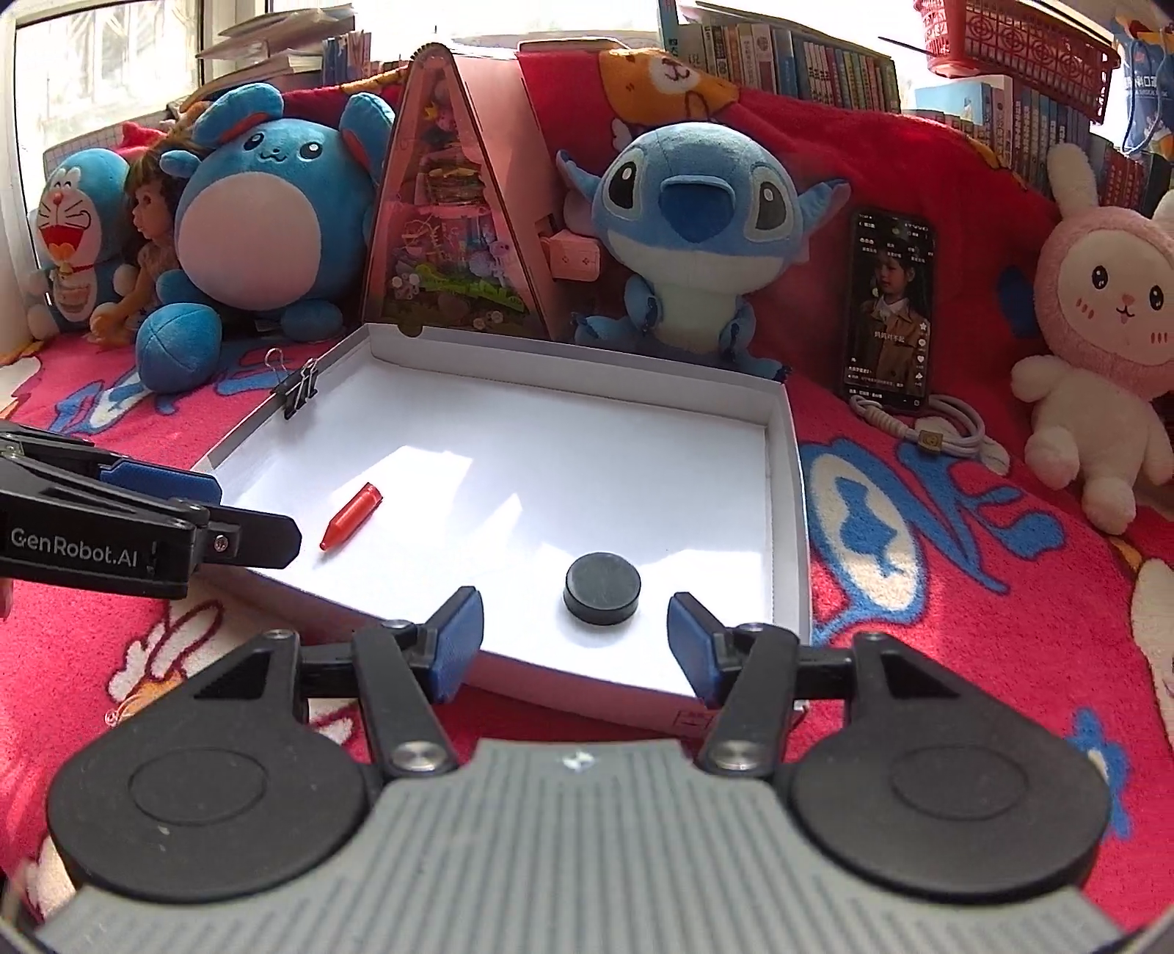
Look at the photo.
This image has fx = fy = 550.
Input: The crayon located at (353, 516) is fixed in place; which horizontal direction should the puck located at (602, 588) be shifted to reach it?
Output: Left
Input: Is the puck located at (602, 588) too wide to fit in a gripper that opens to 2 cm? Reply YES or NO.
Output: YES
